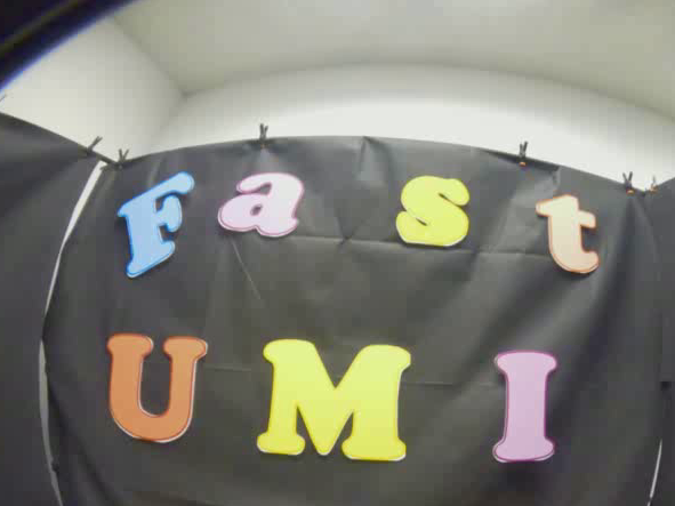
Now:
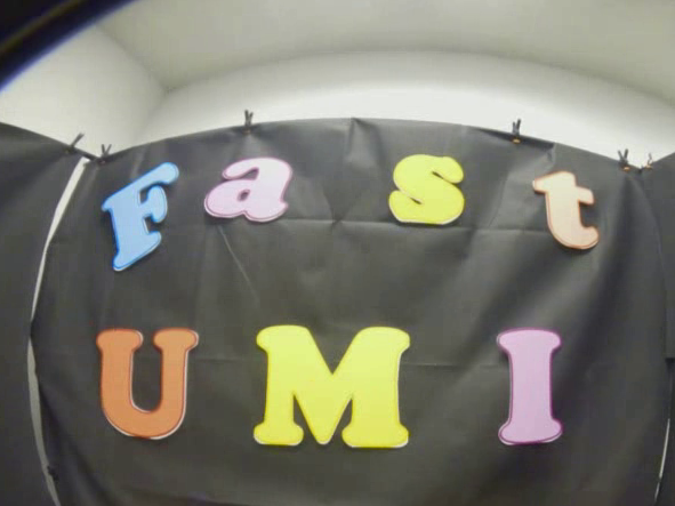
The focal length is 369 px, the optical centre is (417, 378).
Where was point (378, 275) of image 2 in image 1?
[383, 295]
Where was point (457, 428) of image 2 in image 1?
[453, 445]
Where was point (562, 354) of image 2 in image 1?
[558, 376]
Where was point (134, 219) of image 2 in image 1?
[149, 227]
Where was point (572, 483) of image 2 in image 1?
[564, 500]
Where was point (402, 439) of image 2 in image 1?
[400, 453]
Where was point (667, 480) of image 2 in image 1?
[657, 499]
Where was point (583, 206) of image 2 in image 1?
[584, 230]
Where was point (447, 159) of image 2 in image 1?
[453, 181]
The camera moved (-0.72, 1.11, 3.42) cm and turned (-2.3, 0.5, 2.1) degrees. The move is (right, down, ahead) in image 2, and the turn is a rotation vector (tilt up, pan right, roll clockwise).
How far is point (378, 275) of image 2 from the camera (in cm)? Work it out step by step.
Match in image 1: (383, 295)
Lens distortion: too large to triangulate
Depth ~ 79.8 cm
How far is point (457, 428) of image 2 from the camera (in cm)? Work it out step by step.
Match in image 1: (453, 445)
Lens distortion: too large to triangulate
Depth ~ 79.1 cm
